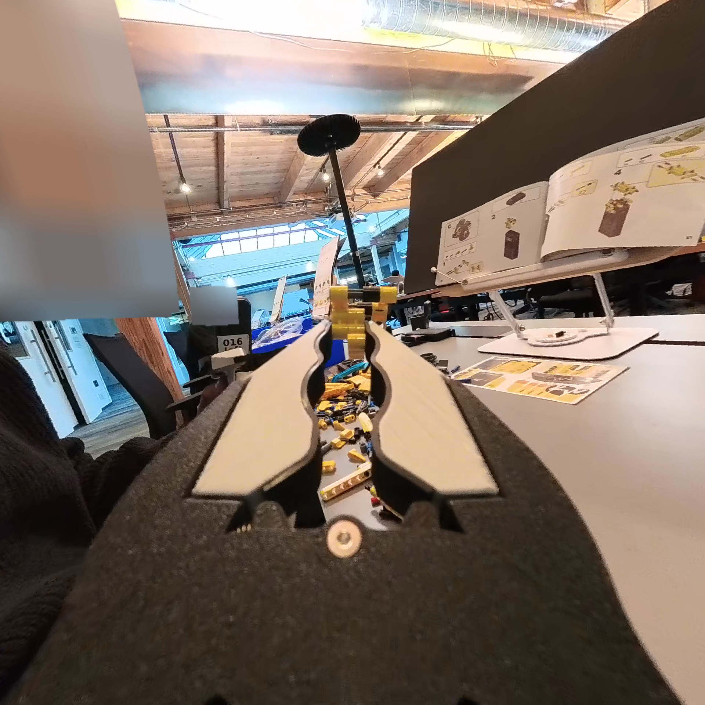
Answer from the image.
| the spot at [506, 20] distance from the spot at [575, 285] (m) | 2.23 |
| the spot at [40, 350] z distance from camera (m) | 4.01 |
| camera-to-spot at [449, 487] distance (m) | 0.06 |
| Distance (the spot at [449, 487], the spot at [342, 198]) (m) | 2.14 |
| viewer distance to the spot at [411, 28] (m) | 2.12 |
| farther object (the spot at [342, 198] | the spot at [54, 337]) | spot at [54, 337] |
| camera-nearest of the spot at [575, 285] and the spot at [506, 20] | spot at [575, 285] |
